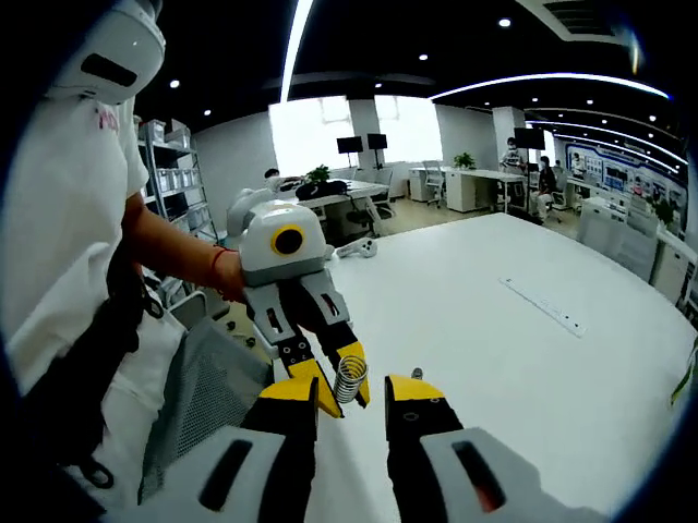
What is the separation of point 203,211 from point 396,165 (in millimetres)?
3975

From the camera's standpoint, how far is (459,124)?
14.957ft

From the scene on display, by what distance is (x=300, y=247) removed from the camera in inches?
7.47

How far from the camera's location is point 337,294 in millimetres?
207

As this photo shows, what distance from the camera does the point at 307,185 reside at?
2167 mm

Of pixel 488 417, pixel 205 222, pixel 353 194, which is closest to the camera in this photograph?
pixel 488 417

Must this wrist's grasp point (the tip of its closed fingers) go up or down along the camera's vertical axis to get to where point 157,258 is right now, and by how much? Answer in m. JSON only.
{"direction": "up", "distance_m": 0.079}

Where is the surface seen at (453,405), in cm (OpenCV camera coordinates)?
(14.4, 19.7, 26.7)

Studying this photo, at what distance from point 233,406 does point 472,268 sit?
64.8 cm

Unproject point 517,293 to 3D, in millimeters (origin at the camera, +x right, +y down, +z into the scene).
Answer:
(401, 58, 456)

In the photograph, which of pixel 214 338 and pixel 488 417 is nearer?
pixel 488 417

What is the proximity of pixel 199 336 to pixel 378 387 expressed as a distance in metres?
0.287

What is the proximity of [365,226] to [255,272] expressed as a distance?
2718 mm

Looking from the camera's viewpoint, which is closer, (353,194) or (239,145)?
(353,194)

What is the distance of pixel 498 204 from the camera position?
349.7 centimetres

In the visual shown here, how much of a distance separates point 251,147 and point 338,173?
6.176 ft

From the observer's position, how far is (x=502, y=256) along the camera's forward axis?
0.626 m

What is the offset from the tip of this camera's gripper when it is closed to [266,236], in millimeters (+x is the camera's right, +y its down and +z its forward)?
(-72, -88, 45)

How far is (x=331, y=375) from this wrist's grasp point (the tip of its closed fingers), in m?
0.260

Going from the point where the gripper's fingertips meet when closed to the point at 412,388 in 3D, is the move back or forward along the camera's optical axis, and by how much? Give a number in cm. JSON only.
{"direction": "back", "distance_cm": 3.2}

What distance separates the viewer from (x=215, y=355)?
11.42 inches

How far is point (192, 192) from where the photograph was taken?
240.0 centimetres

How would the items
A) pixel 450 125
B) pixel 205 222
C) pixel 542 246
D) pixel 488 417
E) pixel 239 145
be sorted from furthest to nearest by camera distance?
pixel 450 125
pixel 239 145
pixel 205 222
pixel 542 246
pixel 488 417

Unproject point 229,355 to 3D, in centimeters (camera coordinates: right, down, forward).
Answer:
(-20.0, 13.9, 31.4)

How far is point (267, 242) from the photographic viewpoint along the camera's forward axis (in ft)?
0.568

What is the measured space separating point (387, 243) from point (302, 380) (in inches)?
30.27

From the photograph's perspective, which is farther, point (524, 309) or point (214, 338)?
point (524, 309)
